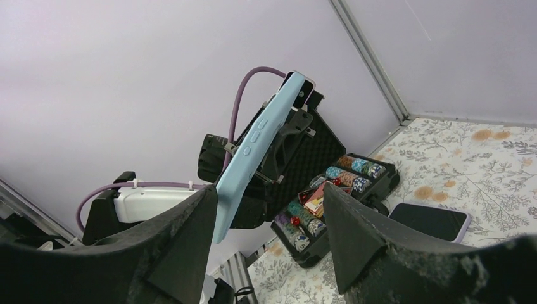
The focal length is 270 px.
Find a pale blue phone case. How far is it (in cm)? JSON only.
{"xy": [235, 177], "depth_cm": 18.3}
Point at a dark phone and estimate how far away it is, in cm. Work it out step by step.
Pixel: (442, 223)
Edges: (393, 211), (465, 229)
Size in the image = sqrt((465 - 393)^2 + (229 - 211)^2) = 74 px
Real size: about 14.4 cm
Depth = focal length * real size / size in the image = 270 * 14.4 / 74 = 52.5 cm
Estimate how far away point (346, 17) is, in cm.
82.0
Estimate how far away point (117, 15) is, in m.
0.695
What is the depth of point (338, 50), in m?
0.855
